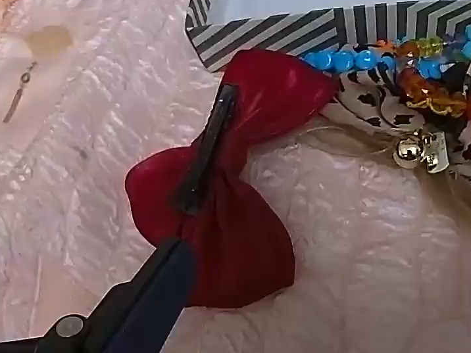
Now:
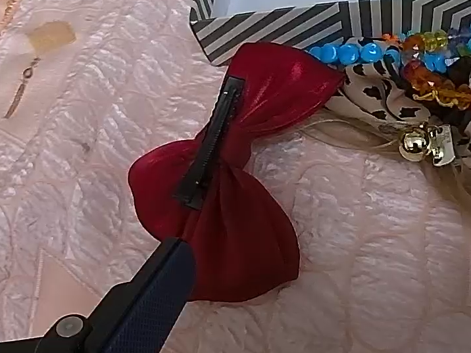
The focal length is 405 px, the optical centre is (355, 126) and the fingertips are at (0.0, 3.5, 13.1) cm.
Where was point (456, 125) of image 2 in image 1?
[451, 132]
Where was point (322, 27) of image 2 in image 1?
[317, 33]
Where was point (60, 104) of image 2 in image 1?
[58, 110]
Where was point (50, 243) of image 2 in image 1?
[49, 249]
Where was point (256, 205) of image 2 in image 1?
[252, 212]
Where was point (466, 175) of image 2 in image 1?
[460, 182]
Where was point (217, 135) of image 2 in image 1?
[213, 142]
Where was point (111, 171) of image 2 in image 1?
[109, 178]
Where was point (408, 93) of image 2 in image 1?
[402, 100]
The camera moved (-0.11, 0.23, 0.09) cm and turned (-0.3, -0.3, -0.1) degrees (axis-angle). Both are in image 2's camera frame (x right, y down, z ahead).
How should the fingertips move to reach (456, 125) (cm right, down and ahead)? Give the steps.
Same point in image 1: (451, 132)
Lens distortion: small
Without the rotation = (451, 132) rotated by (0.3, 0.3, 0.1) degrees = (453, 130)
Shift in y = 130 − 125 = 5 px, too small to triangulate
Estimated depth ≈ 15.4 cm
Right of the camera ≈ 4.0 cm
Down from the camera ≈ 0.0 cm
From the fingertips = (right, down, depth) − fingertips = (4.0, 0.0, 15.4) − (0.0, 3.5, 13.1) = (4.0, -3.5, 2.3) cm
If I closed now, would that point be between the fingertips? no
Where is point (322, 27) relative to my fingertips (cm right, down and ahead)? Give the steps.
Same point in image 1: (317, 33)
Lens distortion: small
Without the rotation = (317, 33) rotated by (0.3, 0.3, 0.1) degrees = (319, 31)
Shift in y = 31 − 27 = 4 px, too small to triangulate
Estimated depth ≈ 19.8 cm
Right of the camera ≈ -1.7 cm
Down from the camera ≈ -5.0 cm
From the fingertips = (right, down, depth) − fingertips = (-1.7, -5.0, 19.8) − (0.0, 3.5, 13.1) = (-1.7, -8.5, 6.7) cm
If I closed now, would that point be between the fingertips? no
